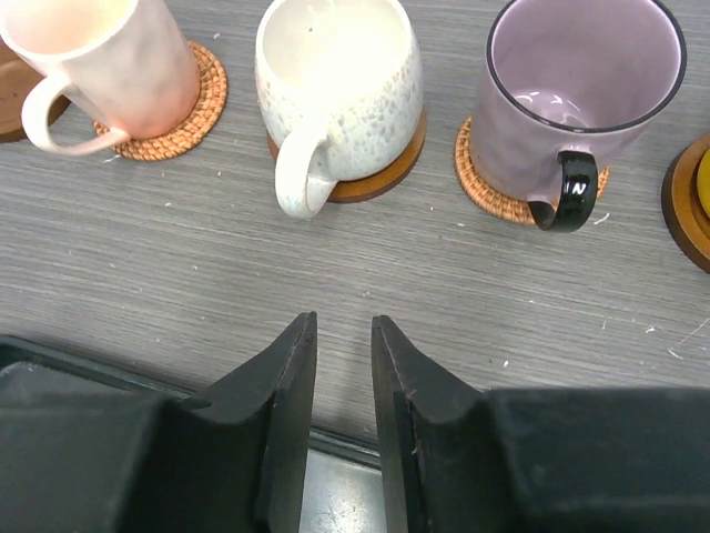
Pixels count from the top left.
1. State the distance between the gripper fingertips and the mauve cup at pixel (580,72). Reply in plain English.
It's 22.2 centimetres.
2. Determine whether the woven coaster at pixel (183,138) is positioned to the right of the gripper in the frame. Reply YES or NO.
NO
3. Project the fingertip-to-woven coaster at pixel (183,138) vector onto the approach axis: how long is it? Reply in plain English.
Around 19.5 centimetres forward.
